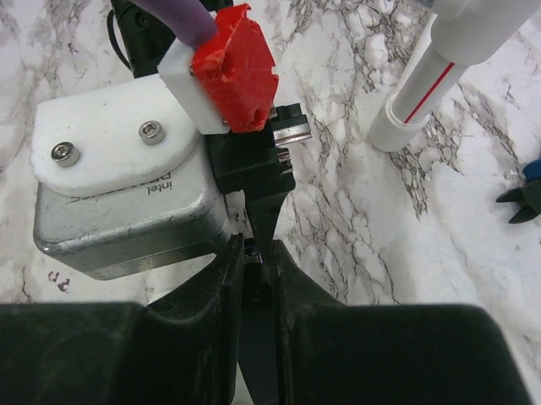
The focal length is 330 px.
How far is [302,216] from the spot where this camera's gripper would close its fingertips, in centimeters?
12.5

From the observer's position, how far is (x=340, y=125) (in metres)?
0.293

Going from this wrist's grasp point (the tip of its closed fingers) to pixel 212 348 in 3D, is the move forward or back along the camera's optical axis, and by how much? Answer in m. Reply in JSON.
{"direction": "back", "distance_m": 0.077}

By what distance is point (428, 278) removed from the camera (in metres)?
0.257

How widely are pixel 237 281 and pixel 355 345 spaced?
3.37 inches

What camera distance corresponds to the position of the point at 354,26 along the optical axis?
323 mm

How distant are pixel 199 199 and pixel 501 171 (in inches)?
11.85

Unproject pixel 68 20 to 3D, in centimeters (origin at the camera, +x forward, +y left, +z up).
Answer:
(32.0, 20.1, 18.1)

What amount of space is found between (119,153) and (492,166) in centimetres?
30.8

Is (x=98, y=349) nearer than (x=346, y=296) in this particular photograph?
Yes

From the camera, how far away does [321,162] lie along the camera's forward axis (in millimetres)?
283

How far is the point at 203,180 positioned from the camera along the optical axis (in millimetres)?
74

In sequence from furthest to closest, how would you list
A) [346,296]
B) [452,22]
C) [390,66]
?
[390,66] > [346,296] > [452,22]

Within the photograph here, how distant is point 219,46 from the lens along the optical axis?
0.182 ft

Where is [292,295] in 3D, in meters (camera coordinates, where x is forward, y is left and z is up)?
(0.083, -0.005, -0.023)

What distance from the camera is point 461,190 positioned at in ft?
0.911

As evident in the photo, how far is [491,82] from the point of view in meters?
0.307

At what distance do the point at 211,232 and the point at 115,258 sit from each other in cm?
2.4

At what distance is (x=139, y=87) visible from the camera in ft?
0.270

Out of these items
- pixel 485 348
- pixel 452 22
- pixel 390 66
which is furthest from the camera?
pixel 390 66

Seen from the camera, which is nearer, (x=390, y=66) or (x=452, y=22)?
(x=452, y=22)

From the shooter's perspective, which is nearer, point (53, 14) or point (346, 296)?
point (346, 296)

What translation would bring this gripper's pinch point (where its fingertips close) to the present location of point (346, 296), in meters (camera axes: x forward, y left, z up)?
(0.104, -0.062, -0.051)

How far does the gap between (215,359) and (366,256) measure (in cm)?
20.5

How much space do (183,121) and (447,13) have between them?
0.450ft

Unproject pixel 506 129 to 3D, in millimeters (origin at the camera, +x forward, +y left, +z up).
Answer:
(294, -210, 68)

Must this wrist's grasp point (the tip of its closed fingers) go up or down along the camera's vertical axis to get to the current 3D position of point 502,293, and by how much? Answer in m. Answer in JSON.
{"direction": "down", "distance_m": 0.049}
